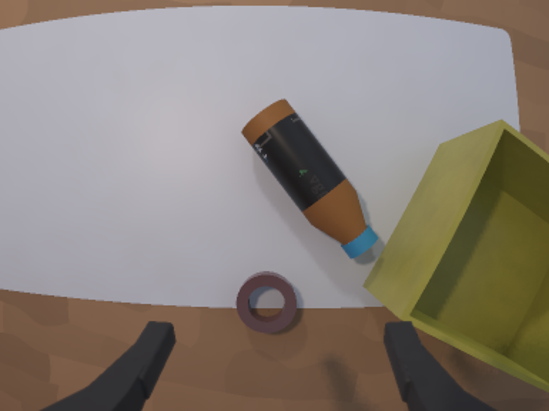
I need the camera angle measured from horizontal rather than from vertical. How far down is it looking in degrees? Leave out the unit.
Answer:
89
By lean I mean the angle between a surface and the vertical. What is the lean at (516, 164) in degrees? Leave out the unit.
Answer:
0
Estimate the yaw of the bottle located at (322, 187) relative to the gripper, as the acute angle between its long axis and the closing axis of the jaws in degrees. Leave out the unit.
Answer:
53
